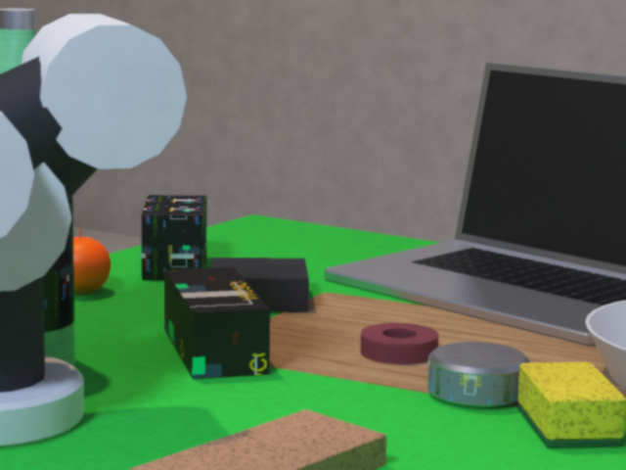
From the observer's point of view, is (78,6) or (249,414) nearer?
(249,414)

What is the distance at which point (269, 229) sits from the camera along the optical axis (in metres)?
1.892

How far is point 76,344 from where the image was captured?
137.5 cm

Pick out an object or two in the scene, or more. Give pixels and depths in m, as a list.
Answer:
- laptop (527,210): 1.728 m

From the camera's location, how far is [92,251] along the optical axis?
1532 mm

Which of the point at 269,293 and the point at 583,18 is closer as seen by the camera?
the point at 269,293

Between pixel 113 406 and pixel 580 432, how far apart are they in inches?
14.71

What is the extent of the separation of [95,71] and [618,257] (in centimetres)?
76.5

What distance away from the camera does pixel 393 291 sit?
1561mm

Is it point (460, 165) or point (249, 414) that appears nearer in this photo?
point (249, 414)

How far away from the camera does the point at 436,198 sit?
437.9cm

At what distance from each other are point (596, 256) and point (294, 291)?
14.85 inches

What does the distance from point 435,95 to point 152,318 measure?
294.4 cm

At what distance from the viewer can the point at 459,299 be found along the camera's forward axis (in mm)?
1514

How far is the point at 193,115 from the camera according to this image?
476.0 cm

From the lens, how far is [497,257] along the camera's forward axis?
170.6cm

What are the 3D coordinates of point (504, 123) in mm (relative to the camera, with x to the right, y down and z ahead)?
(228, -132, 1761)

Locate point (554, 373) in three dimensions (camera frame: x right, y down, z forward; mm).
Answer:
(192, 110, 1179)
